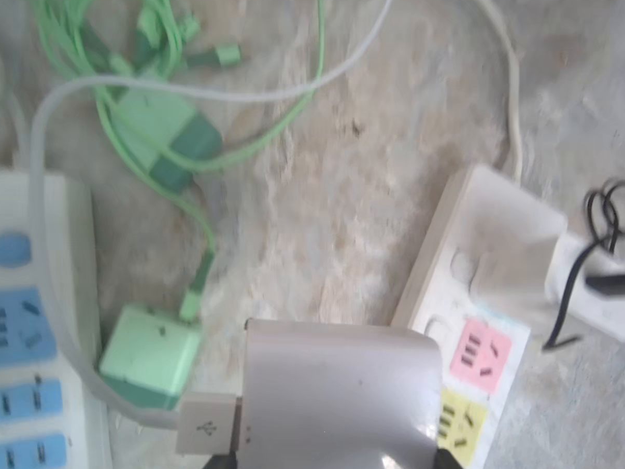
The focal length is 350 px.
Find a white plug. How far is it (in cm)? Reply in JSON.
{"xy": [335, 421], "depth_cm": 7.9}
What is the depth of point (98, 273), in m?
0.194
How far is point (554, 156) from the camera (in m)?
0.259
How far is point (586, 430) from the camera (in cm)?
25.6
